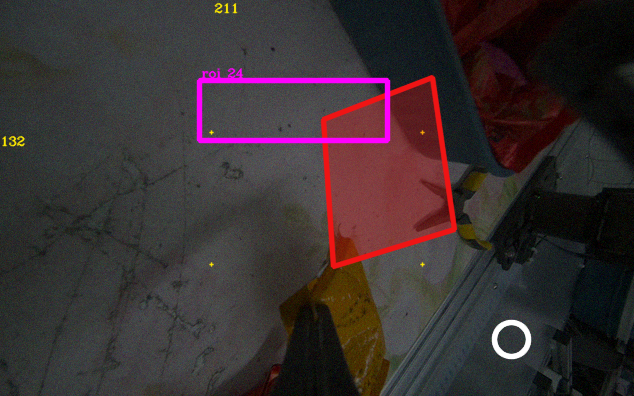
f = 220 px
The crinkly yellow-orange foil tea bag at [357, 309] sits 11.0 cm from the camera.
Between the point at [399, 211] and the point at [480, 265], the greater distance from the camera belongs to the point at [480, 265].
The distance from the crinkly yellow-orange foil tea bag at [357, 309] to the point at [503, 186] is 32.7 cm.
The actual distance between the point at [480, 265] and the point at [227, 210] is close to 35.1 cm.
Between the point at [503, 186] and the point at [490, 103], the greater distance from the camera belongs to the point at [503, 186].
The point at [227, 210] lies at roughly 13.1 cm from the camera.
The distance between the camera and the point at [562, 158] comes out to 41.5 cm.
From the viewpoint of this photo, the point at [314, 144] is 15.3 cm away.
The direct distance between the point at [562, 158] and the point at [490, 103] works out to 45.2 cm.
